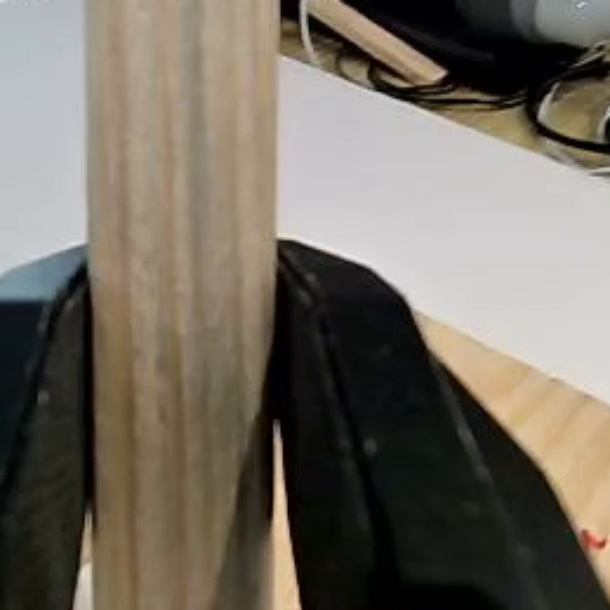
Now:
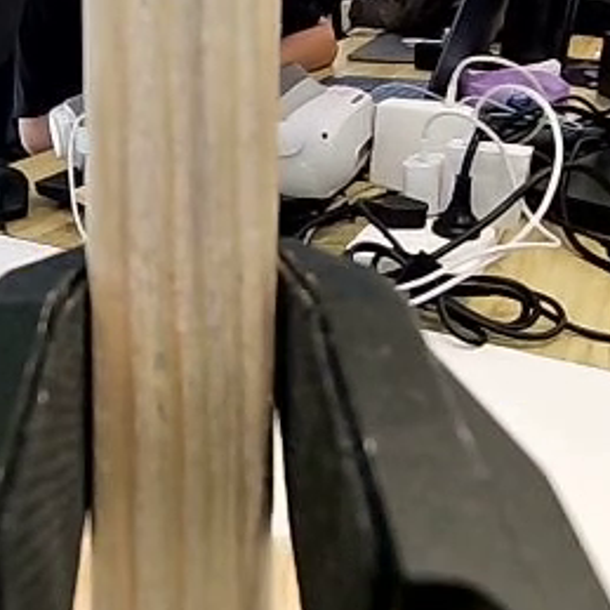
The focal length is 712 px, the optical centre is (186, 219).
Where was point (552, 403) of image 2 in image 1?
out of view
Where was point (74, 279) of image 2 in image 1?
on the gripper
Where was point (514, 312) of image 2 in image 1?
out of view
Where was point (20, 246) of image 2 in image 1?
hidden
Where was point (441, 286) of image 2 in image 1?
out of view
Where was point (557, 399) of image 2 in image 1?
out of view
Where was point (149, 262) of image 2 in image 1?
moved
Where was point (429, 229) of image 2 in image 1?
out of view
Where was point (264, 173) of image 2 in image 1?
moved
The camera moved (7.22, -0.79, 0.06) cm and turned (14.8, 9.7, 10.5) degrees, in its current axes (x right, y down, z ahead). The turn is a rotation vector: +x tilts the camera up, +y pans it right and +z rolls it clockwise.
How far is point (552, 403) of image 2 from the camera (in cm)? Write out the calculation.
Same point in image 1: out of view, so can't triangulate
Depth ~ 37.7 cm
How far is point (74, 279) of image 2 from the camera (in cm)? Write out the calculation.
Same point in image 1: it moves with the camera, so can't triangulate
Depth ~ 8.3 cm
